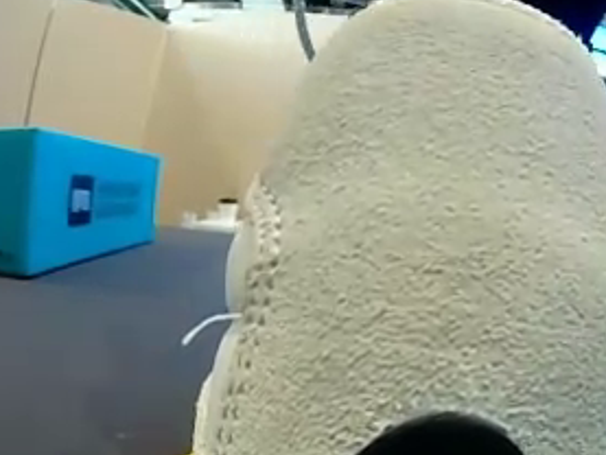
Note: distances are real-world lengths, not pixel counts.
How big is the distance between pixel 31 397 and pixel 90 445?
52 millimetres

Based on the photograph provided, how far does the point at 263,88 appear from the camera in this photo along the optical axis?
240.2 cm

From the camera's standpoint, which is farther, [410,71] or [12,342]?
[12,342]

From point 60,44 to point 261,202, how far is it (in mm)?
2721

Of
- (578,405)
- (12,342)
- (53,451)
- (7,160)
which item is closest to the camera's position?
(578,405)

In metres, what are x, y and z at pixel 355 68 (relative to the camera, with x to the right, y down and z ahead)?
(0.008, -0.025, 0.070)

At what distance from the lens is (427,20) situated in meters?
0.067

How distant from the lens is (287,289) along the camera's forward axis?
0.202 ft

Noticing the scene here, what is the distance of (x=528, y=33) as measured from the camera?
6.4 centimetres

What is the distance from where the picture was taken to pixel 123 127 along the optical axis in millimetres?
2527

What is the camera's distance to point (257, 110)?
2.409 metres

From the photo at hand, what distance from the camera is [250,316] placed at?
0.063 meters

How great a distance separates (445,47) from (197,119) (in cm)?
259.7

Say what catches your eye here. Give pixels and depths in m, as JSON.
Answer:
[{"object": "shoe", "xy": [438, 235], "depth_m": 0.058}]

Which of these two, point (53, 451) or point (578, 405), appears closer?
point (578, 405)

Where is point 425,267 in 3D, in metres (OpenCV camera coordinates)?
(0.016, 0.005, 0.058)

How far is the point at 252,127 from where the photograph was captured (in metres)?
2.416

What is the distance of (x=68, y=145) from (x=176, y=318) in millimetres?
243
